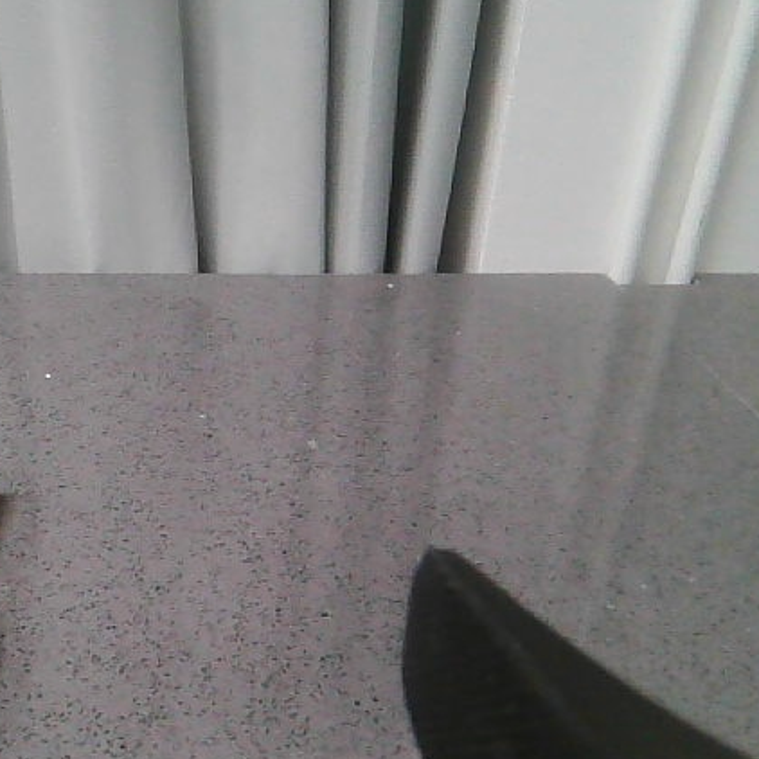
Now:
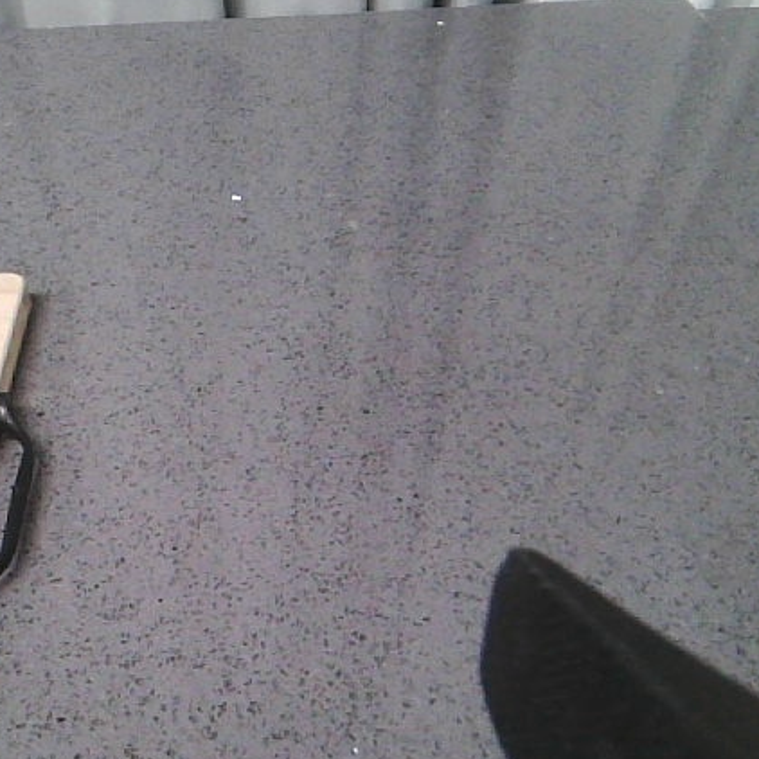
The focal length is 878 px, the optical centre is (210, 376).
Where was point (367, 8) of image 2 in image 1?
[325, 269]
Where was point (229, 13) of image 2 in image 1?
[202, 266]
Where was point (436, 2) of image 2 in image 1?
[386, 267]
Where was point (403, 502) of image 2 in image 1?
[361, 706]
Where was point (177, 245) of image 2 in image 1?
[144, 455]
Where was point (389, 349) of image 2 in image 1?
[347, 557]
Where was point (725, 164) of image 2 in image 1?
[653, 409]
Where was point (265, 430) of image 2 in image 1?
[223, 629]
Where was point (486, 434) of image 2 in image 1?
hidden
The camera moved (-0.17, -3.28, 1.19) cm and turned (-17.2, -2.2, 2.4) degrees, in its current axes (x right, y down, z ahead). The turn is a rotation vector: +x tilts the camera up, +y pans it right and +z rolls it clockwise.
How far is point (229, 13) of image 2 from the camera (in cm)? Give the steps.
Same point in image 1: (202, 266)
Lens distortion: small
Without the rotation = (202, 266) rotated by (17.2, 2.2, -2.4) degrees = (226, -21)
Shift in y = -21 - 13 = -34 px
Pixels from centre = -21 - 376 = -397 px
Depth = (focal length * move down - pixels from centre * move ahead) / shift = (878 * (-3.28) - (-397) * 1.19) / (-34) = (-2879.84 - (-472.43)) / (-34) = -2407.41 / (-34) = 70.8 cm
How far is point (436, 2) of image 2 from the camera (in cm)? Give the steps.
Same point in image 1: (386, 267)
Lens distortion: small
Without the rotation = (386, 267) rotated by (17.2, 2.2, -2.4) degrees = (428, -32)
Shift in y = -32 - 2 = -34 px
Pixels from centre = -32 - 376 = -408 px
Depth = (focal length * move down - pixels from centre * move ahead) / shift = (878 * (-3.28) - (-408) * 1.19) / (-34) = (-2879.84 - (-485.52)) / (-34) = -2394.32 / (-34) = 70.4 cm
